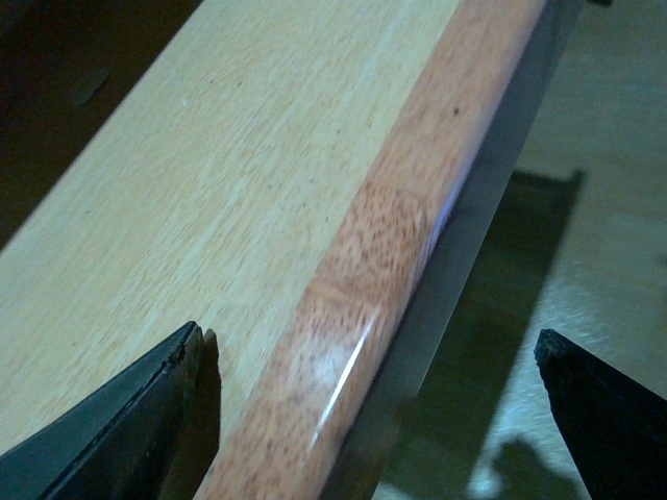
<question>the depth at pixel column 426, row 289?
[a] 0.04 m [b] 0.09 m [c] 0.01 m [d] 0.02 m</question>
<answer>b</answer>
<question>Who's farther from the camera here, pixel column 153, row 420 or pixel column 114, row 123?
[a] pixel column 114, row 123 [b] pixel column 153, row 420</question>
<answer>a</answer>
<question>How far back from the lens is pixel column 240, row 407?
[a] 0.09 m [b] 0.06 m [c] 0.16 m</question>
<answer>a</answer>
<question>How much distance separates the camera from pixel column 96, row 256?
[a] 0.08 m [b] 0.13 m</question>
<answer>b</answer>
